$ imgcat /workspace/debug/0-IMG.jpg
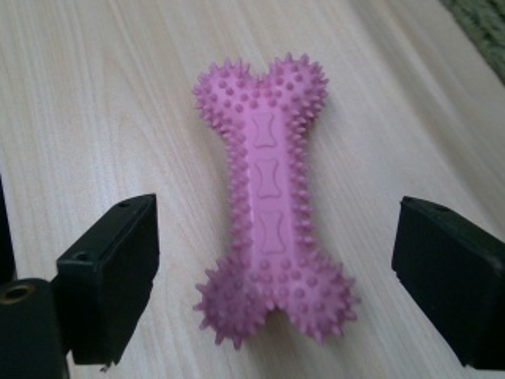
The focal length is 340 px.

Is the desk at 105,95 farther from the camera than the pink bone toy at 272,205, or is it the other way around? The desk
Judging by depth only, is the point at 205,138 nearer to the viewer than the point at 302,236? No
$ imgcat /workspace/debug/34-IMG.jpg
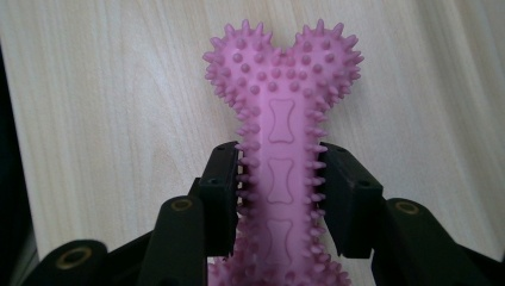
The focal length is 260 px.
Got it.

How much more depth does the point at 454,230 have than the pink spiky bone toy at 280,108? 3.8cm
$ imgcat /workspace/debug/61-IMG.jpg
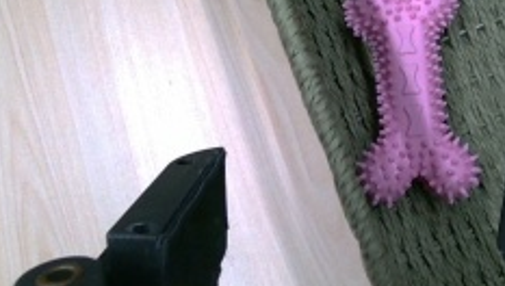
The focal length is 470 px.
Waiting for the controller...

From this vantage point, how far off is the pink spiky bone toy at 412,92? 21.8cm
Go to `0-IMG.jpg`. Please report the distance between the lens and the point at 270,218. 12.6cm
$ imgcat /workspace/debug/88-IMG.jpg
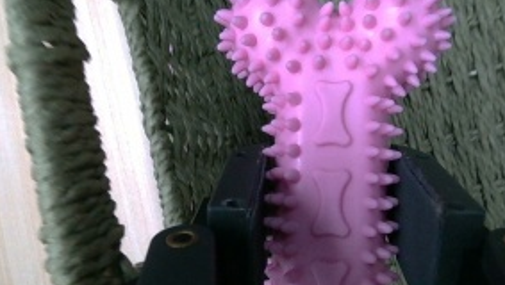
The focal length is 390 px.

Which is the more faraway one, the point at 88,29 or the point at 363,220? The point at 88,29
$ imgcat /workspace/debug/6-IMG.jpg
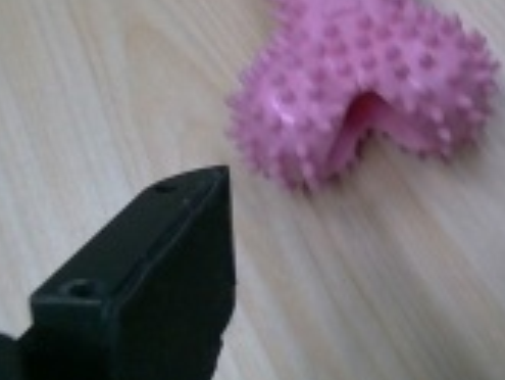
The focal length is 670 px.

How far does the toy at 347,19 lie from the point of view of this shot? 14.1cm
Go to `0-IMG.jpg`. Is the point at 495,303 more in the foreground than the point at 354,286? Yes
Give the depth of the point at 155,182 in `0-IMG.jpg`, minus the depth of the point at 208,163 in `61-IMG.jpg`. 6.8cm
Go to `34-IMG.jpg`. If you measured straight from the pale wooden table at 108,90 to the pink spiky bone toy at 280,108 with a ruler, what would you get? 9.7cm
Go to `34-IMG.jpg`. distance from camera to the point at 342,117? 11.9cm
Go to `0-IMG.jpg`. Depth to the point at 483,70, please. 17.0cm
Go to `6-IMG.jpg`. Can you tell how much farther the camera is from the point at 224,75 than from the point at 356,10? 3.8cm
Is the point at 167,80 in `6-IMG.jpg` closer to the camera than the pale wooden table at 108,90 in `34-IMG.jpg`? No
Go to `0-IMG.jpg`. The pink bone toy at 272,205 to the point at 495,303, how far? 7.5cm
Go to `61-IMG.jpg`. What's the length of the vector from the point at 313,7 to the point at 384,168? 10.7cm
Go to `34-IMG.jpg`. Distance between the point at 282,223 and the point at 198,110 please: 7.3cm
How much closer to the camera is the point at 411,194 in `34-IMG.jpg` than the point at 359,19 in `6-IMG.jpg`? 2.4cm
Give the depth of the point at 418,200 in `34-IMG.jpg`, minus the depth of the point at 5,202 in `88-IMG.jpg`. -11.9cm
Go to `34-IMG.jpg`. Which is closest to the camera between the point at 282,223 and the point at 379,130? The point at 282,223
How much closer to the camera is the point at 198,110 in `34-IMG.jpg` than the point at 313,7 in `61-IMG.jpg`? 14.5cm
